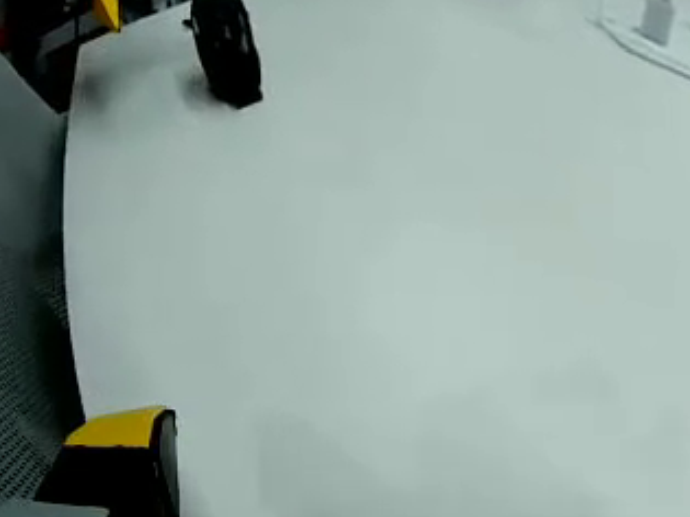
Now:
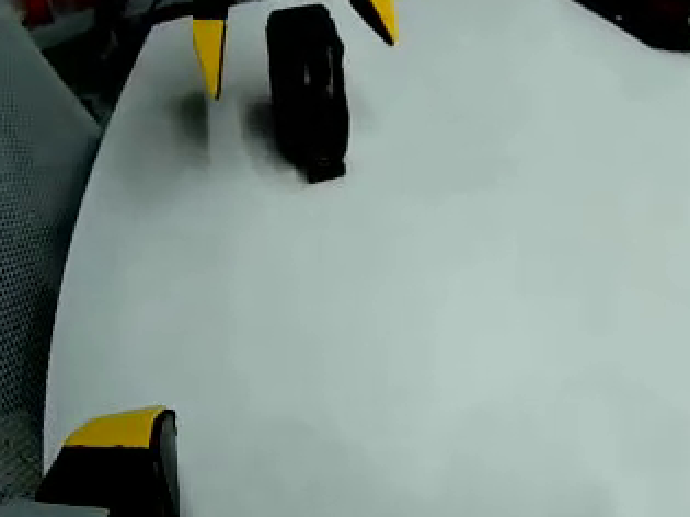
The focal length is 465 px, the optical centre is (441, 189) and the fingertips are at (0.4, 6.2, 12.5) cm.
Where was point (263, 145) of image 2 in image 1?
[200, 98]
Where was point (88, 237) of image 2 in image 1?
[76, 224]
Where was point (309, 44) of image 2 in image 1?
[226, 12]
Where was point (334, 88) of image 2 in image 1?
[247, 44]
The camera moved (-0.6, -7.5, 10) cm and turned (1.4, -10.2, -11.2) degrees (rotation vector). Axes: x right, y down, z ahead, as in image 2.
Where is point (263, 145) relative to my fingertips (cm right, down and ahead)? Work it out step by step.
Match in image 1: (200, 98)
Lens distortion: too large to triangulate
Estimated depth ≈ 29.3 cm
Right of the camera ≈ -11.8 cm
Down from the camera ≈ -2.9 cm
From the fingertips = (right, down, depth) - fingertips = (-11.8, -2.9, 29.3) - (0.4, 6.2, 12.5) = (-12.2, -9.1, 16.8) cm
Is that point where the fingertips would close? no
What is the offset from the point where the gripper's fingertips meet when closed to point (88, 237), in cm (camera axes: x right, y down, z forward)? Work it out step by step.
Match in image 1: (76, 224)
Lens distortion: too large to triangulate
Estimated depth ≈ 21.9 cm
Right of the camera ≈ -21.1 cm
Down from the camera ≈ 2.9 cm
From the fingertips = (right, down, depth) - fingertips = (-21.1, 2.9, 21.9) - (0.4, 6.2, 12.5) = (-21.5, -3.3, 9.4) cm
Is that point where the fingertips would close? no
